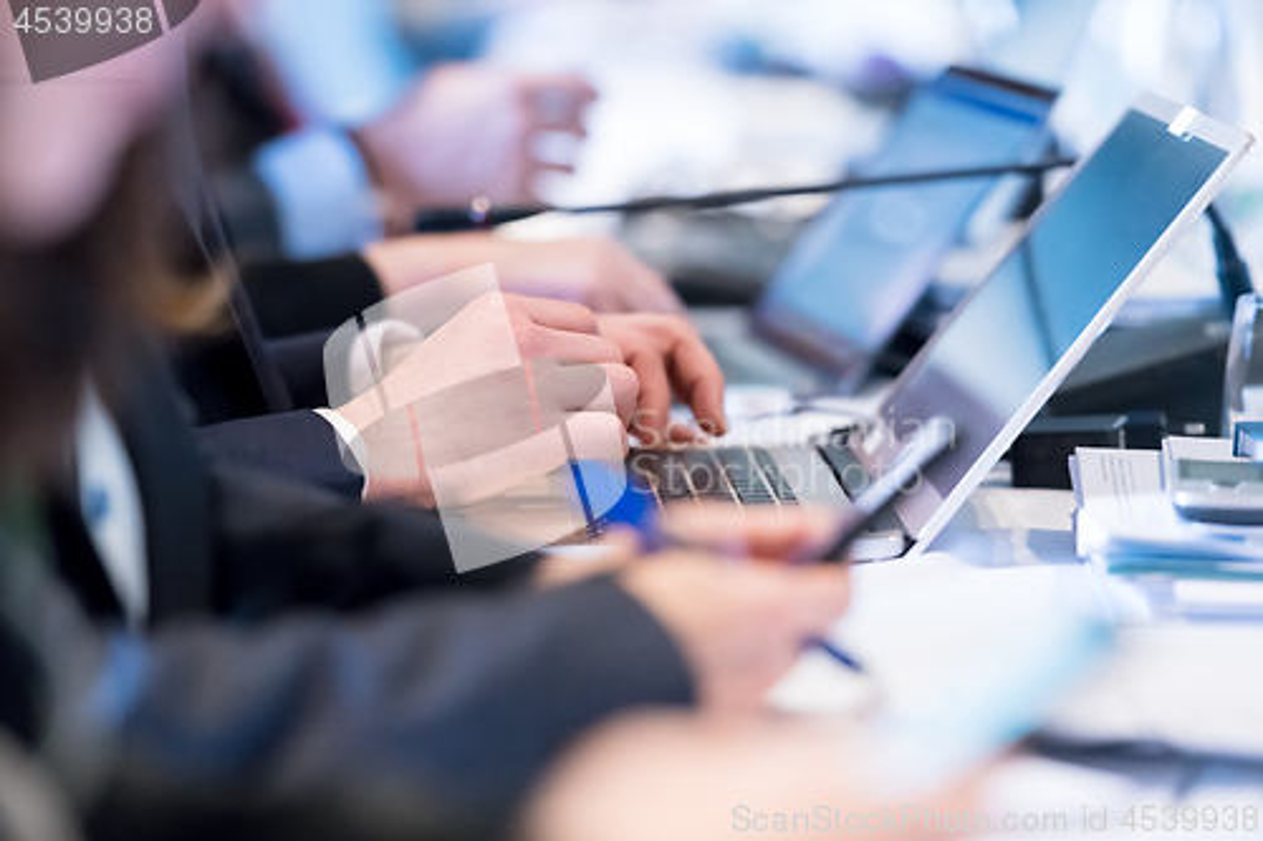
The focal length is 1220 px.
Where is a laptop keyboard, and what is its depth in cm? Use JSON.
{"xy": [713, 476], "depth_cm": 57.4}
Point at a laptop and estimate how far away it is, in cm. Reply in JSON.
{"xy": [993, 339], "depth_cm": 56.5}
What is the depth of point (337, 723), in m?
0.336
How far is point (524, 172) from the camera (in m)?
0.861
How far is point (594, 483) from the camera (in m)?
0.514
